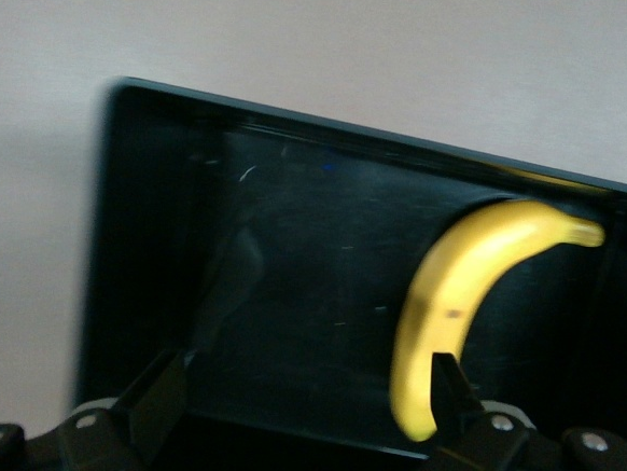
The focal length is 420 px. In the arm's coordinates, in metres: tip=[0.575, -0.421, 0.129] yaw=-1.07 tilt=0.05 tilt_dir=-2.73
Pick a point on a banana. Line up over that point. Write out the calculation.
Banana: at (504, 233)
Going straight down, the gripper lands at: (320, 278)
Offset right in the picture ≈ 0.116 m
Offset up in the picture ≈ 0.037 m
Picture right, in the arm's axes = (cos(yaw), sin(yaw)) = (cos(-1.07), sin(-1.07)) = (0.480, -0.877)
Picture up, in the arm's axes = (-sin(yaw), cos(yaw)) = (0.877, 0.480)
Move = offset right × picture right + offset up × picture up = 0.116 × (0.480, -0.877) + 0.037 × (0.877, 0.480) = (0.088, -0.084) m
Goal = tip + move = (0.575, -0.421) + (0.088, -0.084) = (0.663, -0.505) m
Distance to move = √(0.088² + (-0.084)²) = 0.122 m
Lined up before the move (within 0.02 m)? 0.122 ≥ 0.02, so no
